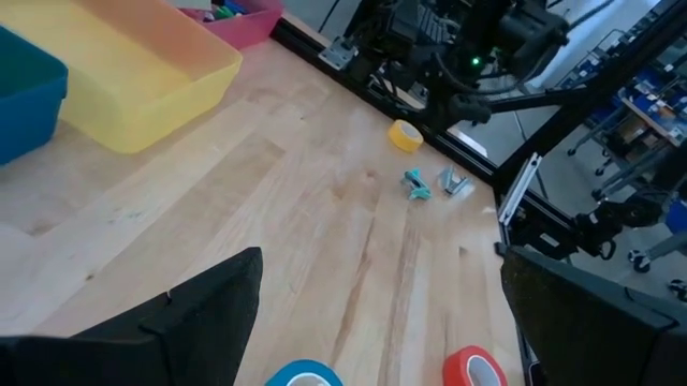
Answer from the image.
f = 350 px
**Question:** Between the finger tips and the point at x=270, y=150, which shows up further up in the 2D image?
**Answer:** the point at x=270, y=150

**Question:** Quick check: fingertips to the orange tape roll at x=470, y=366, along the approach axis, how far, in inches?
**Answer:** approx. 6.7 inches

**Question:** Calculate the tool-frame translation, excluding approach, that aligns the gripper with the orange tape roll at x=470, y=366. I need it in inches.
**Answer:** 4.5 inches to the right, then 8.7 inches down

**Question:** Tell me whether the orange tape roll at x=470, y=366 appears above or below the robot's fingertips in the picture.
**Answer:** below

